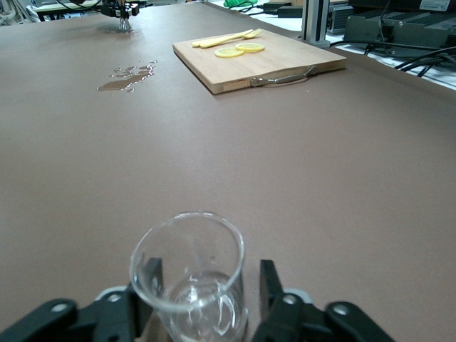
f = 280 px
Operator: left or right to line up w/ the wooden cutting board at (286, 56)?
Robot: right
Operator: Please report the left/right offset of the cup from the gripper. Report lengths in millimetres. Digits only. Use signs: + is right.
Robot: -16
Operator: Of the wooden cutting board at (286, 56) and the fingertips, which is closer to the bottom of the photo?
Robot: the fingertips
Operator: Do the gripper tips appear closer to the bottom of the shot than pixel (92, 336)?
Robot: no
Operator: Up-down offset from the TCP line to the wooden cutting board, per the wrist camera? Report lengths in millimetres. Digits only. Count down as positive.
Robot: -226
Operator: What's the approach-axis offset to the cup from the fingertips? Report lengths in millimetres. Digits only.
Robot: 5
